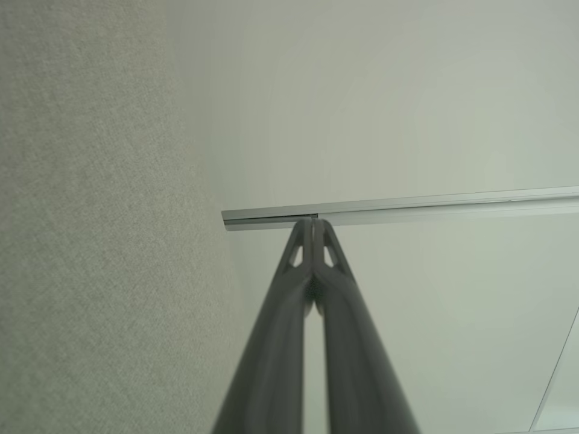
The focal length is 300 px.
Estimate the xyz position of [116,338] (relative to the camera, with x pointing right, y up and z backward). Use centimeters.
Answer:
(-11.8, -8.3, -21.3)

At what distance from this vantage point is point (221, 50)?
605 mm

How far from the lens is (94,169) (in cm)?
20.5

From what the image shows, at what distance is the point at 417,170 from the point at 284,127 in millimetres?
323

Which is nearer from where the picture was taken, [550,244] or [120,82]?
[120,82]

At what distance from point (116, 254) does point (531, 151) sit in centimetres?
77.1

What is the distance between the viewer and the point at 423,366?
865 mm

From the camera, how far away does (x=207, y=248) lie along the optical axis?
0.367 m

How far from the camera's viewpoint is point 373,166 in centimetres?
67.1

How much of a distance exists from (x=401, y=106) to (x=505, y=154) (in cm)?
25.9

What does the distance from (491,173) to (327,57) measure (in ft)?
1.478

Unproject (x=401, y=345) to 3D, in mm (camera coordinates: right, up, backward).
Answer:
(342, -394, -874)

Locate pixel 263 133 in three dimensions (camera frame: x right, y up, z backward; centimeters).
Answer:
(-5.9, 19.0, -67.0)

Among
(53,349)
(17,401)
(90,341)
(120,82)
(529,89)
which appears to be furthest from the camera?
(529,89)

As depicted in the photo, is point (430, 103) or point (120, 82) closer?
point (120, 82)

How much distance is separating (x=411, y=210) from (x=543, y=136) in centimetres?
32.2

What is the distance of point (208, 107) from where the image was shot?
0.660m

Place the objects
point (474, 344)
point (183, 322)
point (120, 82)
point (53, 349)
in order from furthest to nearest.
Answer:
point (474, 344) > point (183, 322) > point (120, 82) > point (53, 349)

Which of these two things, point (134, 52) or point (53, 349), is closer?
point (53, 349)

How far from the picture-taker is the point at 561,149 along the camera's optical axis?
57.5cm

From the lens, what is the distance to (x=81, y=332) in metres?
0.187

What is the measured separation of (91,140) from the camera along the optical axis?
0.205 m

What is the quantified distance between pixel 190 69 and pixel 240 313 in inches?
19.92
